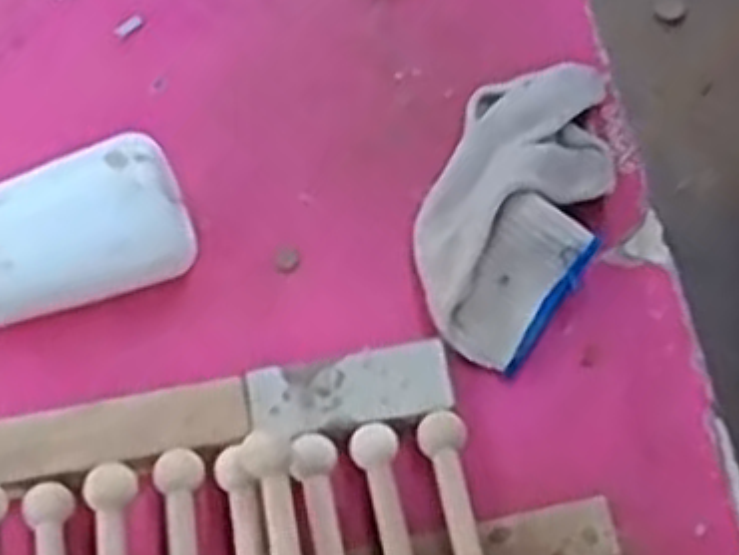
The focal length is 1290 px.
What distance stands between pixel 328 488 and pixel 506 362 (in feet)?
0.29

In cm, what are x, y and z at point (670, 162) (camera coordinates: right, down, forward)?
(30.2, -11.5, 127.3)

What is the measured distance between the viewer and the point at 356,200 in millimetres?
594

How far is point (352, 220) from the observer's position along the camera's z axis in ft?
1.93

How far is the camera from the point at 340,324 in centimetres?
57.1

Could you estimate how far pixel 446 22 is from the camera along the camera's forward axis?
63.2cm

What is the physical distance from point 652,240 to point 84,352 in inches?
9.93

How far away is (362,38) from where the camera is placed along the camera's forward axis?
25.23 inches

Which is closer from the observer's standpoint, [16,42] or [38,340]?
[38,340]

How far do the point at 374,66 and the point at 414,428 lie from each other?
0.20 meters

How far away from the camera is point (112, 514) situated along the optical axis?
0.51 meters

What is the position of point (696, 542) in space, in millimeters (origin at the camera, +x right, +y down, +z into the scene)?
(127, 103, 498)

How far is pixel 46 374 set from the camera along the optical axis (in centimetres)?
58.1

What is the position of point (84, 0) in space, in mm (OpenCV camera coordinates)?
(-142, -139, 663)

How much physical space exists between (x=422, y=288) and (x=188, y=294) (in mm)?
104

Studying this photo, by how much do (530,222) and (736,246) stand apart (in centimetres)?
77.5

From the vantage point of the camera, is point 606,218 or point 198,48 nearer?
point 606,218

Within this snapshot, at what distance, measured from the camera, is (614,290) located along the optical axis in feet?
1.82

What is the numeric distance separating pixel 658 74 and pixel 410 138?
82.9 cm

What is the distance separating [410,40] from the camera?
63.2cm

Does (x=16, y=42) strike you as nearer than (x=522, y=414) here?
No
